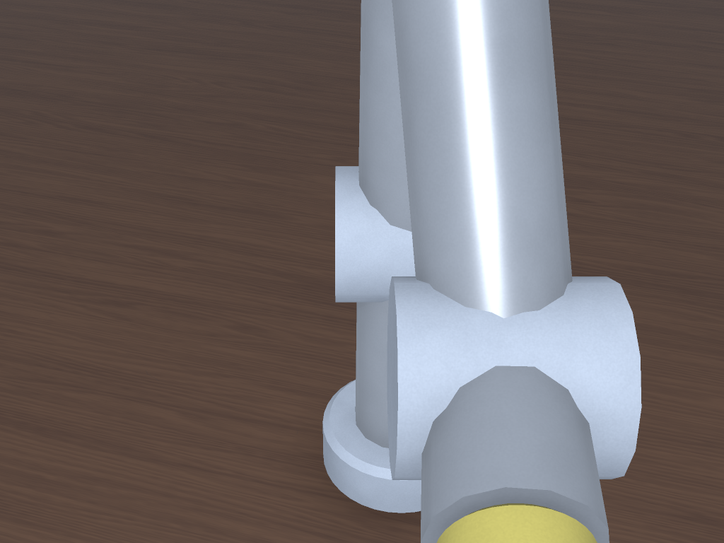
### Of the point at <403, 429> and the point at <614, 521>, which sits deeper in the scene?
the point at <614, 521>

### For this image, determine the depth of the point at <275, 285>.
0.704 metres

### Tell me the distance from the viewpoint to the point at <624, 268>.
0.730 metres

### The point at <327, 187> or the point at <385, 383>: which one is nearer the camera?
the point at <385, 383>

